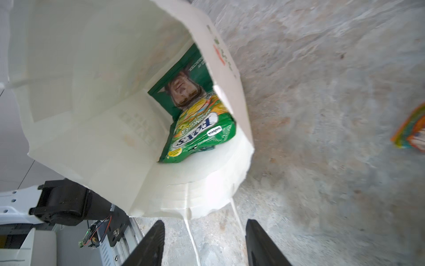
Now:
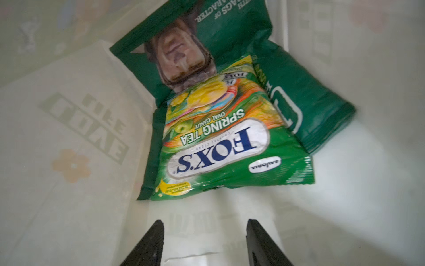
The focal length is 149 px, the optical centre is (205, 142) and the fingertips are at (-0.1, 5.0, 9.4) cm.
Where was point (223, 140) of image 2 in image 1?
[199, 126]
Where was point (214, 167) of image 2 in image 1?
[193, 138]
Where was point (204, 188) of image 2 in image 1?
[187, 149]
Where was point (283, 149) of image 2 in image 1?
[222, 122]
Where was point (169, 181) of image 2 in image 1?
[172, 150]
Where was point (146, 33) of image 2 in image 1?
[165, 81]
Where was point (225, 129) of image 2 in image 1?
[201, 121]
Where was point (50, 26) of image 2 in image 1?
[124, 85]
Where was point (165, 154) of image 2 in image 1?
[173, 140]
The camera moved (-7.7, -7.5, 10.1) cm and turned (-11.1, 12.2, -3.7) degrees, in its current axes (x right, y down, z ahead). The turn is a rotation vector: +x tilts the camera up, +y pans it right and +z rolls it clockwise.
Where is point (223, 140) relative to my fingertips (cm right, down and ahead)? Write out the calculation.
Same point in image 1: (199, 126)
Lens distortion: small
Without the rotation = (199, 126) rotated by (11.1, -12.2, 3.7) degrees = (168, 93)
Disparity in x = 168 - 223 = -55 px
Pixels from centre = 168 - 205 = -37 px
Depth = (focal length × move right - pixels from centre × move ahead) / disparity = (149 × (-7.7) - (-37) × 10.1) / (-55) = (-1147.3 - (-373.7)) / (-55) = -773.6 / (-55) = 14.1 cm
Right of the camera = (x - centre x) × depth / focal length = (223 - 205) × 14.1 / 149 = 1.7 cm
Down from the camera = (y - centre y) × depth / focal length = (140 - 142) × 14.1 / 149 = -0.2 cm
From the fingertips = (right, down, depth) - fingertips = (1.7, -0.2, 14.1) - (-0.1, 5.0, 9.4) = (1.8, -5.2, 4.7) cm
Would the fingertips close on that exact spot? no
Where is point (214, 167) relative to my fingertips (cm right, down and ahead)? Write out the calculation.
Same point in image 1: (193, 138)
Lens distortion: small
Without the rotation = (193, 138) rotated by (11.1, -12.2, 3.7) degrees = (160, 106)
Disparity in y = 106 - 167 = -61 px
Pixels from centre = 106 - 142 = -36 px
Depth = (focal length × move down - pixels from centre × move ahead) / disparity = (149 × (-7.5) - (-36) × 10.1) / (-61) = (-1117.5 - (-363.6)) / (-61) = -753.9 / (-61) = 12.4 cm
Right of the camera ≈ 0.7 cm
Down from the camera ≈ 1.9 cm
From the fingertips = (right, down, depth) - fingertips = (0.7, 1.9, 12.4) - (-0.1, 5.0, 9.4) = (0.8, -3.1, 3.0) cm
Would the fingertips close on that exact spot? no
